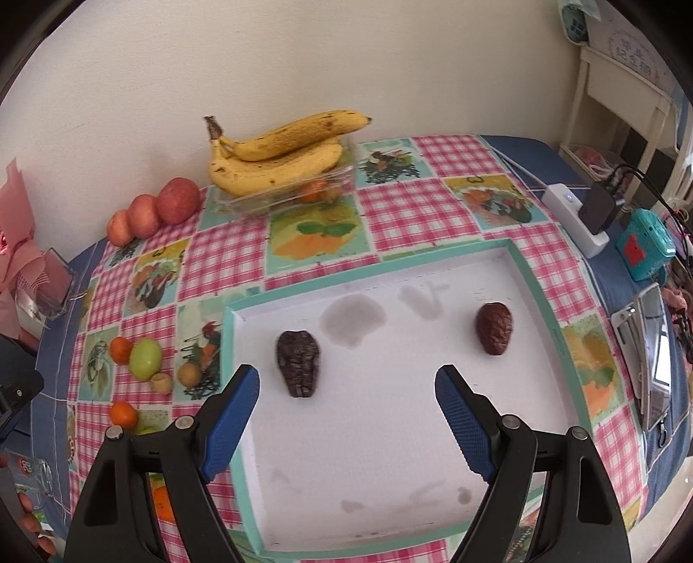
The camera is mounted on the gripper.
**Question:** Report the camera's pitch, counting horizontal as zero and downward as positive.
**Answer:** roughly 54°

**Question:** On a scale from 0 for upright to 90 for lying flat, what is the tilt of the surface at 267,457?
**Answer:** roughly 87°

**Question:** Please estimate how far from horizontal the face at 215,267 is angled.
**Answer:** roughly 0°

